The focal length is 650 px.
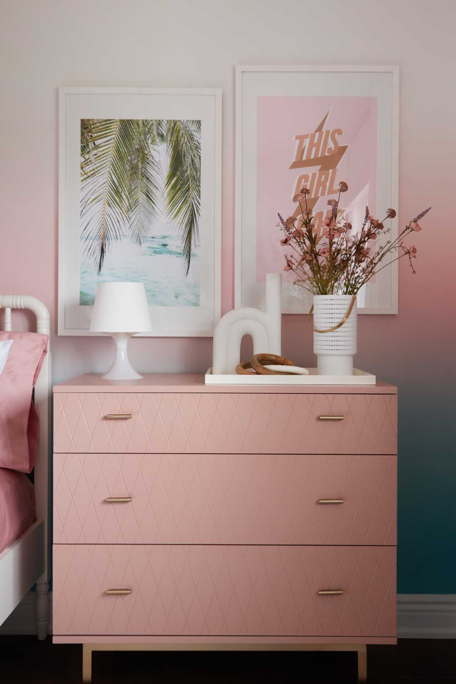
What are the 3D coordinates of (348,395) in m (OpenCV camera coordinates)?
(0.35, 0.15, 1.87)

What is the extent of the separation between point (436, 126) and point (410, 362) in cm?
85

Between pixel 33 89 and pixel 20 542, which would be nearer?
pixel 20 542

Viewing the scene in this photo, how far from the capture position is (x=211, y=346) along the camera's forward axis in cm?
238

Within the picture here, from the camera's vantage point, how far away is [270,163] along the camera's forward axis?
2357 mm

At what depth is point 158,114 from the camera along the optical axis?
2.35 metres

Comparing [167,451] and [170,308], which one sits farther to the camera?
[170,308]

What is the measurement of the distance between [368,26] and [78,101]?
1072 millimetres

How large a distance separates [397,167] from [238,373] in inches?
39.2

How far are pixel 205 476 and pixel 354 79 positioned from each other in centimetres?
150

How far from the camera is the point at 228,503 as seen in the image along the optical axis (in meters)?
1.87

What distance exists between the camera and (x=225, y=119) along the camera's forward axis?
93.2 inches

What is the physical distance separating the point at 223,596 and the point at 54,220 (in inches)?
55.9

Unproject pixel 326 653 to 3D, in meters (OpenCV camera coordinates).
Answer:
(0.34, 1.06, 2.21)

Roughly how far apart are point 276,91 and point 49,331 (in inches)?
46.2

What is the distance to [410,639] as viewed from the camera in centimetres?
234

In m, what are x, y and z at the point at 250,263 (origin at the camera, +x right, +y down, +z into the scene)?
(0.08, -0.28, 2.36)

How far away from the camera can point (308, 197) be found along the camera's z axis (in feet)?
7.66

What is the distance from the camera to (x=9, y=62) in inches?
92.9

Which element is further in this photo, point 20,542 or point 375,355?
point 375,355

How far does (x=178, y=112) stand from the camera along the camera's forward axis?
2.35 meters
